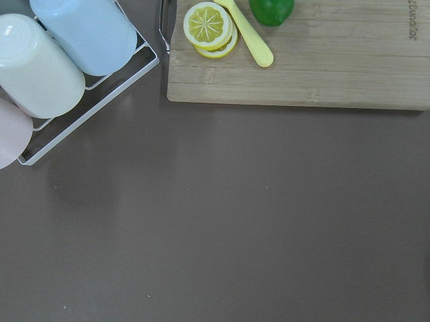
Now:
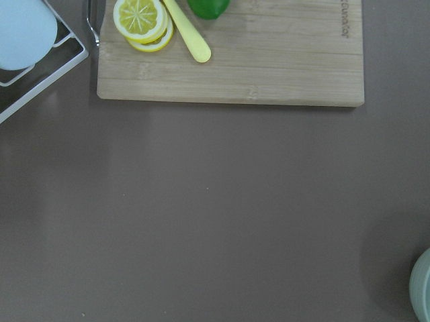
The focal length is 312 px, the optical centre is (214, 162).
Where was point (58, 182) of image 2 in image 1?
[129, 176]
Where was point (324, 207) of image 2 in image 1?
[386, 213]
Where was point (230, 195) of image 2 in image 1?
[288, 196]
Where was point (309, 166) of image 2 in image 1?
[371, 170]
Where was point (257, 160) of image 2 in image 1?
[316, 162]
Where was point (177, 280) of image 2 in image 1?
[234, 275]
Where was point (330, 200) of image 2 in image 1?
[393, 206]
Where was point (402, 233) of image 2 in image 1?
out of view
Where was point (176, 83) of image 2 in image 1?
[239, 87]
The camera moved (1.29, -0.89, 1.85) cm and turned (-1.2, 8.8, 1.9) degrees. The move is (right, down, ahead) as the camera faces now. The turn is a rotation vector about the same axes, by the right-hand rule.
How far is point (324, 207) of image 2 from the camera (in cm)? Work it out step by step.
Same point in image 1: (386, 213)
Lens distortion: small
Without the rotation = (386, 213) rotated by (1.2, -8.8, -1.9) degrees = (329, 199)
Disparity in y = 199 - 207 = -8 px, too small to triangulate
Estimated depth ~ 39.0 cm
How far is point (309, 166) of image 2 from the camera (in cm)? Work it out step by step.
Same point in image 1: (371, 170)
Lens distortion: small
Without the rotation = (371, 170) rotated by (1.2, -8.8, -1.9) degrees = (315, 159)
Disparity in y = 159 - 166 = -7 px, too small to triangulate
Estimated depth ~ 39.3 cm
